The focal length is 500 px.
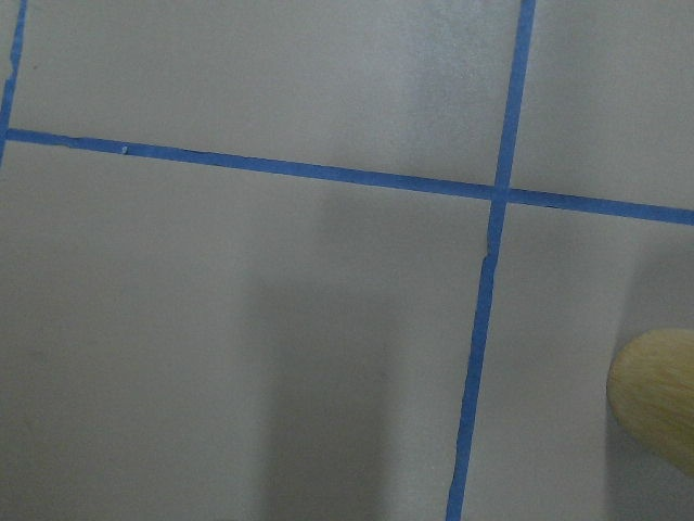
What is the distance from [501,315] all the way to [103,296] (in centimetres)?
30.1

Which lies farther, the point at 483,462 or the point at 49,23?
the point at 49,23

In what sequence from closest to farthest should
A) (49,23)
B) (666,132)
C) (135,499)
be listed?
1. (666,132)
2. (135,499)
3. (49,23)

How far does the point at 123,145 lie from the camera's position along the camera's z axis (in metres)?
0.396

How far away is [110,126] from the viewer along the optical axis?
1.306ft

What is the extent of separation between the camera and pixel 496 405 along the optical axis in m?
0.347

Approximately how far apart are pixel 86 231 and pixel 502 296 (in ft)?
1.056

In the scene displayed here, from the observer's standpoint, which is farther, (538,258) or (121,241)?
(121,241)

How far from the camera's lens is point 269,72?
382 mm

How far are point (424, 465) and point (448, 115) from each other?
248 millimetres

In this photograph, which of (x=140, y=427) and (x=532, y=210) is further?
(x=140, y=427)

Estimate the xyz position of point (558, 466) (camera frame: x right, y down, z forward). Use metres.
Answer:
(0.142, 0.140, 0.339)

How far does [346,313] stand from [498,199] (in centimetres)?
13.5

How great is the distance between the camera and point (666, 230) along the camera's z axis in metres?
0.337

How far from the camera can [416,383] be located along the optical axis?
1.164 feet

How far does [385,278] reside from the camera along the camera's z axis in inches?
14.24

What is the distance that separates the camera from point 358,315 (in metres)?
0.363

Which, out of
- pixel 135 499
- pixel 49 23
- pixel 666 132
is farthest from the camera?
pixel 49 23

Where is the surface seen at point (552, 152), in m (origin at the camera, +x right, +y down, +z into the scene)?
(0.142, -0.074, 0.350)

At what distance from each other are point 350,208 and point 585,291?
6.78 inches

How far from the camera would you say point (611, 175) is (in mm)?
344

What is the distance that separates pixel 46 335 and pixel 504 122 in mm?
386

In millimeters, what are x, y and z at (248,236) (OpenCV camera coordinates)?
(-75, -17, 377)
